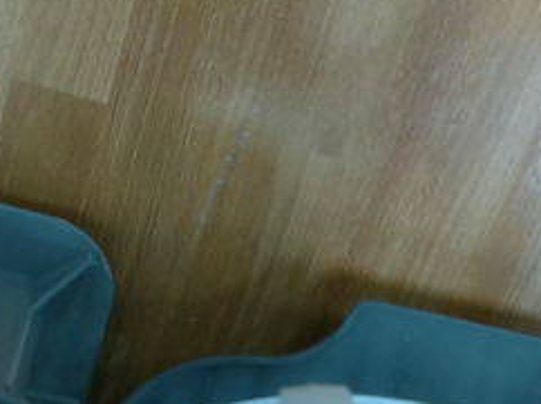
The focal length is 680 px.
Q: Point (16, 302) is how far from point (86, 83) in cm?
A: 6.5 cm
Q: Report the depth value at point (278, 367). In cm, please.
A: 20.4 cm
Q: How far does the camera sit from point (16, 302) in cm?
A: 18.3 cm
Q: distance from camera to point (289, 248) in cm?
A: 22.4 cm
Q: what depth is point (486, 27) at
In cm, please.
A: 21.3 cm
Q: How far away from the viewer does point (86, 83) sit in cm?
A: 20.0 cm
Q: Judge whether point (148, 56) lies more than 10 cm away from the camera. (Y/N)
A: Y
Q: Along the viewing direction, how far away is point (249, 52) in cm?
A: 20.4 cm
